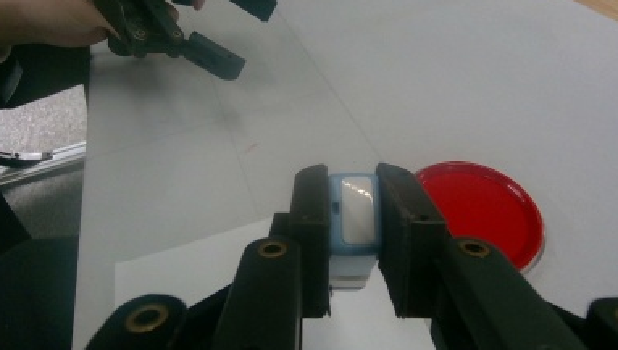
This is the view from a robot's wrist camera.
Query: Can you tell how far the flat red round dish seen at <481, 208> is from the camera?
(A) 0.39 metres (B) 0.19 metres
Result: (B) 0.19 metres
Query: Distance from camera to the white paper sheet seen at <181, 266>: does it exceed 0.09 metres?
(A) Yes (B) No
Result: (A) Yes
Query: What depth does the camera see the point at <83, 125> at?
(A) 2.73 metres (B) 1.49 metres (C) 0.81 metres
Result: (B) 1.49 metres
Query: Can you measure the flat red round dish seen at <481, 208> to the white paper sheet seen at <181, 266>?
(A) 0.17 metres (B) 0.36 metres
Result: (A) 0.17 metres
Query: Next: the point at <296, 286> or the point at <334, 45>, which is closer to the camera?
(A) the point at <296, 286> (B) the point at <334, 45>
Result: (A) the point at <296, 286>
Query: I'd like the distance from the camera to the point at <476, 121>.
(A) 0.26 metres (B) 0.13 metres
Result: (A) 0.26 metres
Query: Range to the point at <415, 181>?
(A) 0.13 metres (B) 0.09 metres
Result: (B) 0.09 metres
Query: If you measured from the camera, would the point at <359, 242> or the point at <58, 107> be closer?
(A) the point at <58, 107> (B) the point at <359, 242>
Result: (B) the point at <359, 242>
